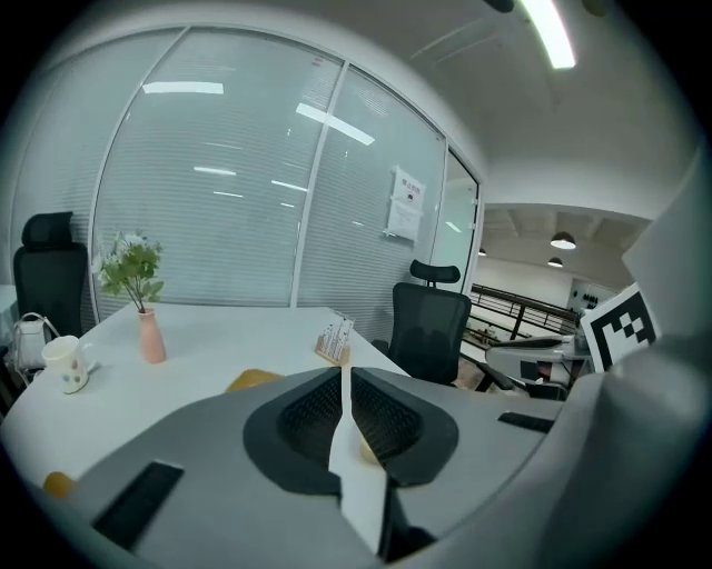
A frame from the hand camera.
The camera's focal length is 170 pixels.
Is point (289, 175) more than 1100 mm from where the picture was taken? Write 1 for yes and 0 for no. 0
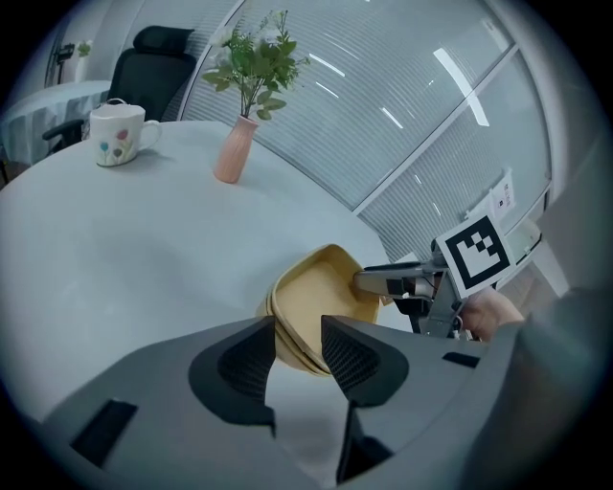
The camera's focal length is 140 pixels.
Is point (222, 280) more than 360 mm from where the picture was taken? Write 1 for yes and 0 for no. 0
